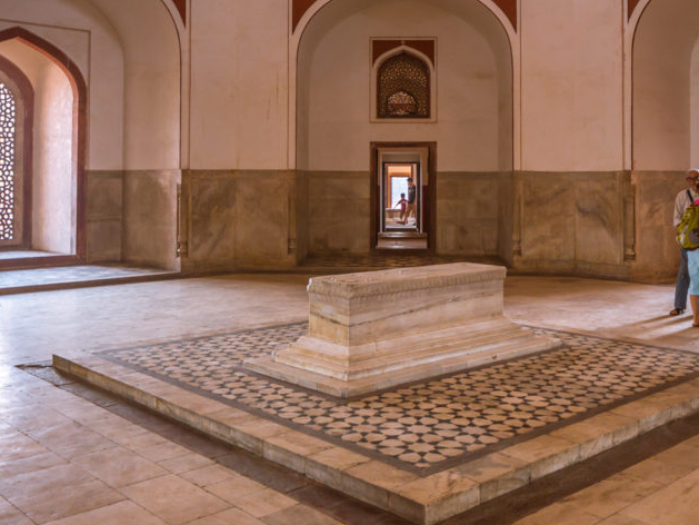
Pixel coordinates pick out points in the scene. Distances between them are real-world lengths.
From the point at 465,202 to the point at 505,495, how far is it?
7.71 meters

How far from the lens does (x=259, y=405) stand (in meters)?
3.48

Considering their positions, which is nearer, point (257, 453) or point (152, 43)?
point (257, 453)

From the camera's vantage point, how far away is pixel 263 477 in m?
2.79

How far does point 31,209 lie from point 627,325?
301 inches

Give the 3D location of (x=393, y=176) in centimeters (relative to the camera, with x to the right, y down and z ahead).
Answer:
(113, -218, 1939)

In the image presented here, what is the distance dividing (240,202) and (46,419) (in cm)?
554

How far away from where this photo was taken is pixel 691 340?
4967 millimetres

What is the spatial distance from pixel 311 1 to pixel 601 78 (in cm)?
333

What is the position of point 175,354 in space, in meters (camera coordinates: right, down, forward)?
(-1.01, 0.53, 4.53)

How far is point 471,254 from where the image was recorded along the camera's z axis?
10.1 m

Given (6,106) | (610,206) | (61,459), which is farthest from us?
(6,106)

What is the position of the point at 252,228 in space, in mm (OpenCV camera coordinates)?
(-1101, -391, 8881)

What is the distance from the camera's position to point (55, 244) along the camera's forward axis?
9.71m

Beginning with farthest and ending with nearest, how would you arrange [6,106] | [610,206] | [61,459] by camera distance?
1. [6,106]
2. [610,206]
3. [61,459]

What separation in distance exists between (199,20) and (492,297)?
5.49 metres

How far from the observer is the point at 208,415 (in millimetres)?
3289

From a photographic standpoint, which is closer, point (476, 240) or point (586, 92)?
point (586, 92)

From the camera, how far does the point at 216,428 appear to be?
10.6 ft

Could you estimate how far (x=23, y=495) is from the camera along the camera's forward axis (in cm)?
259

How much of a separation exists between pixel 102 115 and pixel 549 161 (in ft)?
17.4

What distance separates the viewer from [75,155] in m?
9.28

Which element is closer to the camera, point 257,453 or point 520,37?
point 257,453
